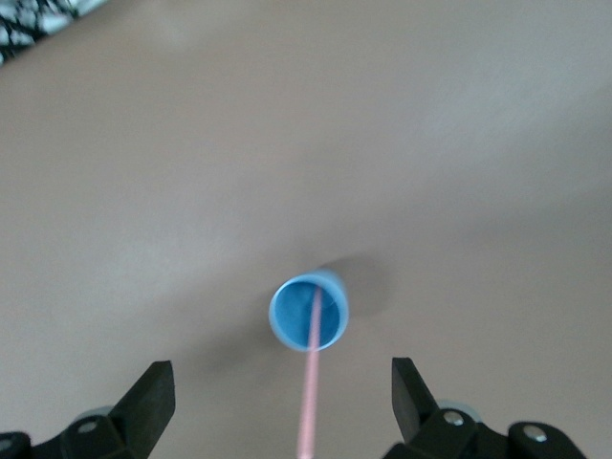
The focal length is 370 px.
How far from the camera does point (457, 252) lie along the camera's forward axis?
0.453 meters

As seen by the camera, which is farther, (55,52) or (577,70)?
(55,52)

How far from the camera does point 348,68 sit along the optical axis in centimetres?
45.5

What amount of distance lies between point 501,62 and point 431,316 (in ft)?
1.032

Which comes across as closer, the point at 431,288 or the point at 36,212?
the point at 431,288

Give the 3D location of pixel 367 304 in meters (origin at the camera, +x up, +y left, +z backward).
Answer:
(-0.095, -0.077, -0.477)

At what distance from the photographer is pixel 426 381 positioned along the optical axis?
0.473 meters

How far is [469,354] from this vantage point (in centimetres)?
46.2

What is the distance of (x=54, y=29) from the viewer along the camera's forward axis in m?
0.503

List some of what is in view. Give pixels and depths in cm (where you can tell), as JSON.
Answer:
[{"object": "cup", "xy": [294, 324], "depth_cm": 43.5}, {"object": "chopstick", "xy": [310, 387]}]

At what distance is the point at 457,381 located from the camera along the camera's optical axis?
0.467m

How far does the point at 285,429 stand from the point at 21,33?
65.1 cm

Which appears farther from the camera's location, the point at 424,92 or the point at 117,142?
the point at 117,142

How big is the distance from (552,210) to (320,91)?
0.312 meters

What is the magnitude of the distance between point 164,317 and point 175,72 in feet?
1.112

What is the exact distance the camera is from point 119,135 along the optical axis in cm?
51.1

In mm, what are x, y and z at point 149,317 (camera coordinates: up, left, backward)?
(-125, 228, -530)

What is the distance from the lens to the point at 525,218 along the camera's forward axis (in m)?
0.437
